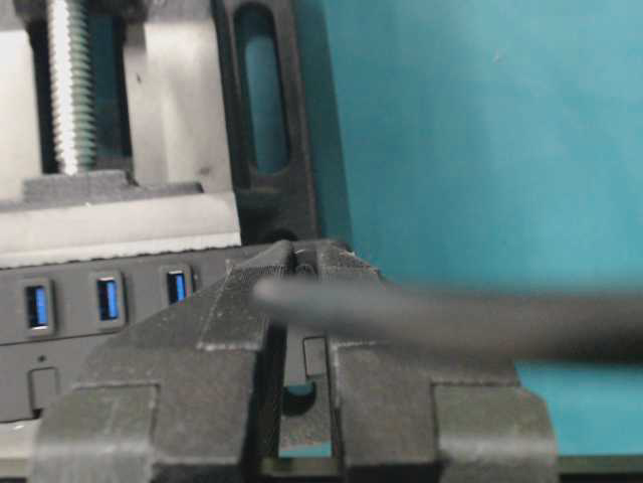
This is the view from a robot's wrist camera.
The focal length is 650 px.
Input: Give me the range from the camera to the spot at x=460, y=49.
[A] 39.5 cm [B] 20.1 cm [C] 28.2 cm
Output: C
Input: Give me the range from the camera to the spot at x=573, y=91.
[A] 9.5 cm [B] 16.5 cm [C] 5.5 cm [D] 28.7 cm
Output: D
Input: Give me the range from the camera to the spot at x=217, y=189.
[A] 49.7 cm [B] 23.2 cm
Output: B
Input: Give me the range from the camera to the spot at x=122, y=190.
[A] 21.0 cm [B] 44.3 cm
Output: A
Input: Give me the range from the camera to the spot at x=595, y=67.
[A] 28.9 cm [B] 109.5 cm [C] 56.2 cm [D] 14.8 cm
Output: A
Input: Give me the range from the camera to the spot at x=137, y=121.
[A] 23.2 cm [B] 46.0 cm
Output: A
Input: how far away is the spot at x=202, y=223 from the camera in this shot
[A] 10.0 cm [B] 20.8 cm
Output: B
